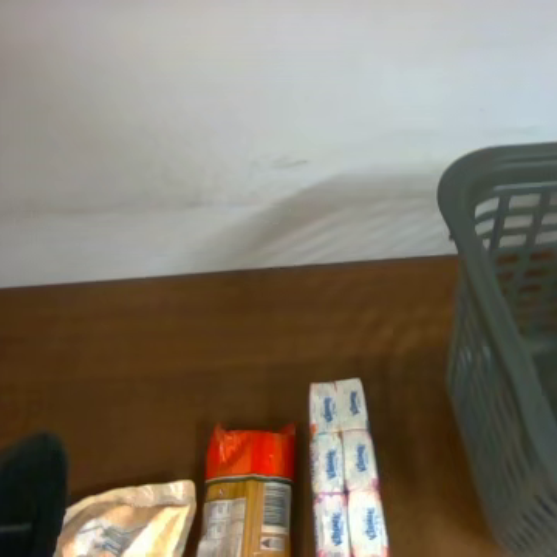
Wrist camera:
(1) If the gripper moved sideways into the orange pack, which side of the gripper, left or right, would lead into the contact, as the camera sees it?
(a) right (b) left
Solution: (b) left
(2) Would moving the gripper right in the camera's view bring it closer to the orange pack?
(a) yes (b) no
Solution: (b) no
